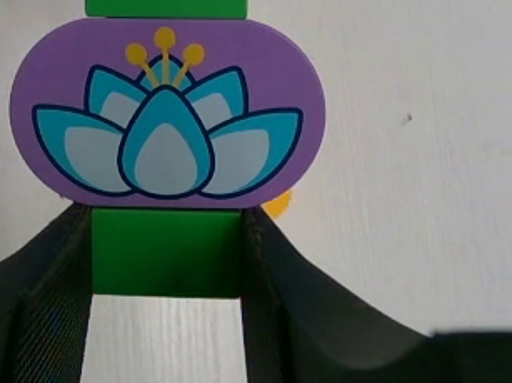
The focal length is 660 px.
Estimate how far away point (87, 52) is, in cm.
12.6
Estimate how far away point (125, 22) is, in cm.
12.5
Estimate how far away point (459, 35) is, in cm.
44.3
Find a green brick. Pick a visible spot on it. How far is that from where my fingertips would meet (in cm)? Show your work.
Where the fingertips would meet: pixel (167, 215), depth ≈ 14.9 cm
Green brick: pixel (149, 253), depth ≈ 13.6 cm
Forward = object depth − fingertip depth = 13.6 − 14.9 = -1.3 cm
Right of the fingertips ≈ -0.3 cm
Down from the fingertips ≈ 0.6 cm
Distance = √(forward² + right² + down²) = √((-1.3)² + (-0.3)² + 0.6²) = 1.5 cm
